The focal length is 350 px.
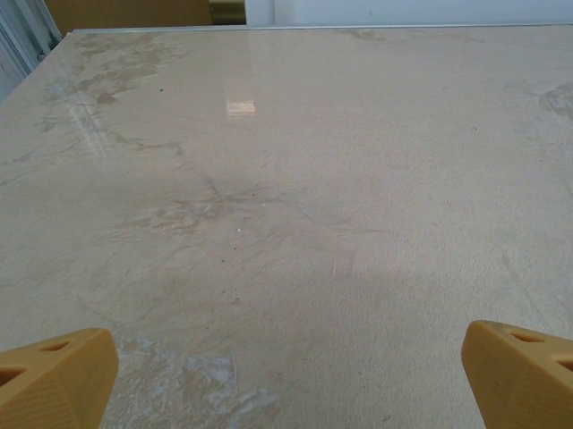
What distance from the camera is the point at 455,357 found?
6.09 inches

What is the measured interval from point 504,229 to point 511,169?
0.055 meters

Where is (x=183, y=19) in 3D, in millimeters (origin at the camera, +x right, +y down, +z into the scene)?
(-140, -272, 485)

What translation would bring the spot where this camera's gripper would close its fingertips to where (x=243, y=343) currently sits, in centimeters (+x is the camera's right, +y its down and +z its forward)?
(-2.1, 2.5, 6.8)

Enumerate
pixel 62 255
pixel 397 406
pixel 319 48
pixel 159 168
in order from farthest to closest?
pixel 319 48, pixel 159 168, pixel 62 255, pixel 397 406

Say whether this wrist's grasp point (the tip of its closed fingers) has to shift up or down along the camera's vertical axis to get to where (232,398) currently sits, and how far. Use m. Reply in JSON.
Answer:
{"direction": "down", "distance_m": 0.043}

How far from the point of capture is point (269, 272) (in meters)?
0.185

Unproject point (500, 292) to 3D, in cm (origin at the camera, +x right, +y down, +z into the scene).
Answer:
(10.9, 3.9, 17.4)

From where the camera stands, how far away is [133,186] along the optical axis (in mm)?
229

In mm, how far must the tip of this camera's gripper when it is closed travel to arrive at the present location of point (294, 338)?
73

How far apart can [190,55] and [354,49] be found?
162 millimetres

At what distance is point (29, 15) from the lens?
0.366 metres

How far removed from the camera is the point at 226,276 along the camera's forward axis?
0.184 meters

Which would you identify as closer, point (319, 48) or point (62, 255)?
point (62, 255)

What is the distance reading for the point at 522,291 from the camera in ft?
0.572

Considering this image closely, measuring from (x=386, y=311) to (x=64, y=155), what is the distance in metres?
0.242

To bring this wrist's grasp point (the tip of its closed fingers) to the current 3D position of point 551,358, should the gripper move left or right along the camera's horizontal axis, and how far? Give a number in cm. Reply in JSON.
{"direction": "right", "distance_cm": 5.1}

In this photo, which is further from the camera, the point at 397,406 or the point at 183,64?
the point at 183,64

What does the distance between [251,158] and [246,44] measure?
0.177 m

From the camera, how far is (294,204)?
0.707 feet

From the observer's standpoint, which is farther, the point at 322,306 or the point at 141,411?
the point at 322,306

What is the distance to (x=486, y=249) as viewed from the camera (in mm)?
191

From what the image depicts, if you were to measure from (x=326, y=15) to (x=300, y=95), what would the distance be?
227 millimetres

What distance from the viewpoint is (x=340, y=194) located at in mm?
220

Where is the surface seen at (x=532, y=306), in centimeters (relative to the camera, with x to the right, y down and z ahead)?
(12.1, 4.5, 16.9)

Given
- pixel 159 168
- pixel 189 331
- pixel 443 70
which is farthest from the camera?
pixel 443 70

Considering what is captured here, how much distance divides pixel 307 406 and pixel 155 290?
0.307ft
